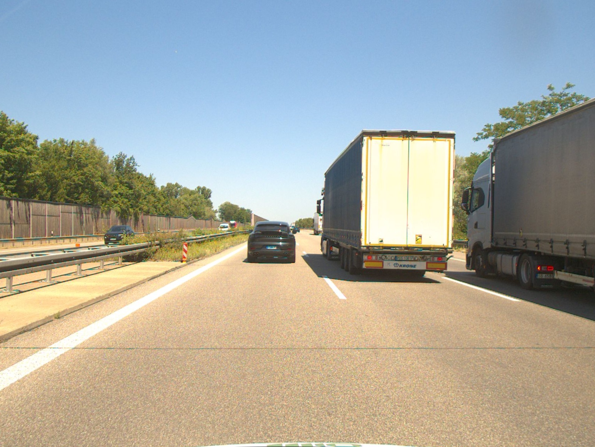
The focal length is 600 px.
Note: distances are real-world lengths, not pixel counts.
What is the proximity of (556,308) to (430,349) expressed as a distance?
17.1 ft

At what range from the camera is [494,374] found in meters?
6.24

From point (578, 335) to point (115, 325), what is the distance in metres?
6.67

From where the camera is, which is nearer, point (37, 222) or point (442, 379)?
point (442, 379)

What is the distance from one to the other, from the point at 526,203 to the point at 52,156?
64.4 metres

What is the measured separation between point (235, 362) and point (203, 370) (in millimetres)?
502

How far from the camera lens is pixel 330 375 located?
6133mm

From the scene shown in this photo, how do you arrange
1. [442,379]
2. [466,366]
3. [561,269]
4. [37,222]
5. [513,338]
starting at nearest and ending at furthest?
1. [442,379]
2. [466,366]
3. [513,338]
4. [561,269]
5. [37,222]

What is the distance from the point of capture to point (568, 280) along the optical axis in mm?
13575

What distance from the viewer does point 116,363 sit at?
6.51 m

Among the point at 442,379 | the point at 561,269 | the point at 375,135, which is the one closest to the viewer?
the point at 442,379

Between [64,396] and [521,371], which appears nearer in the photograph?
[64,396]

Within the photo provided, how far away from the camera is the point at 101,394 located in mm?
5322

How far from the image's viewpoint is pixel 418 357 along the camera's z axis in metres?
7.05

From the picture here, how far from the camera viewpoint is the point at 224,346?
7.48m

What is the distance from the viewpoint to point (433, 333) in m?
8.57

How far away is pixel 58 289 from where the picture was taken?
1210 centimetres

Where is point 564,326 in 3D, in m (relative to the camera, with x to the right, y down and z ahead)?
(4.11, 1.51, 9.36)

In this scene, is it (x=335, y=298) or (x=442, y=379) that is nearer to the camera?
(x=442, y=379)

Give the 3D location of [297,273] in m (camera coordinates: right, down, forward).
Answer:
(0.01, 1.48, 18.67)

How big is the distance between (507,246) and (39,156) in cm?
6408

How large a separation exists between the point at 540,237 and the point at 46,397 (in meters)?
12.7

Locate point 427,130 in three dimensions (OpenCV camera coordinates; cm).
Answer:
(332, -226, 1545)
